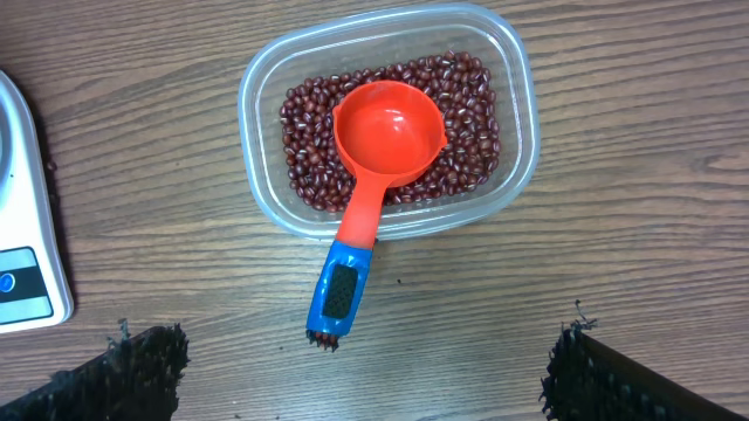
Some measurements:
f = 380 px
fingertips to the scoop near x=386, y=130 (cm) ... 16.9
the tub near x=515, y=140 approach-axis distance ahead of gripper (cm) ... 13.3
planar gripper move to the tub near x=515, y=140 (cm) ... right 7.8 / up 1.9
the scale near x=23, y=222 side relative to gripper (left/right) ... left
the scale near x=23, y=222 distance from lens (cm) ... 27.3
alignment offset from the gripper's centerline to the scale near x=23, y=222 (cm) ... left 25.3 / down 5.2
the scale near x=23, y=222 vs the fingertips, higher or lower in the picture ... higher
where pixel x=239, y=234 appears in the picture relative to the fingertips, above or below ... above
